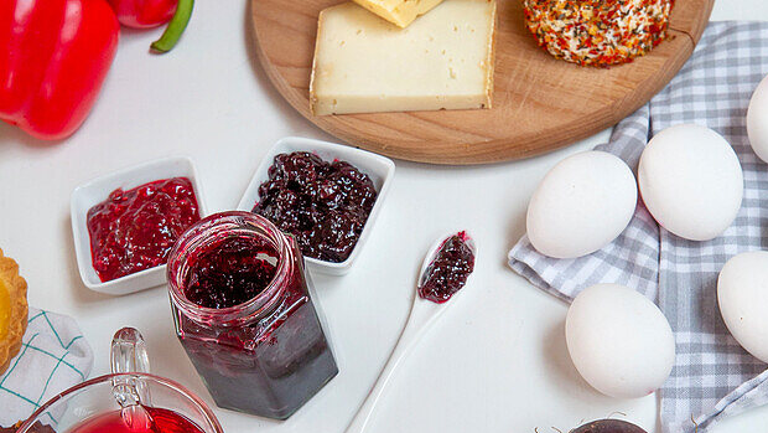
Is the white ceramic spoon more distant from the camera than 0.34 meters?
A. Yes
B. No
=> A
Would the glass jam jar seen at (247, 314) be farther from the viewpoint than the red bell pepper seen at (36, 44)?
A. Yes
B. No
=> B
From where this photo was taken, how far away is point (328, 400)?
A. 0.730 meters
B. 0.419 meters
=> A
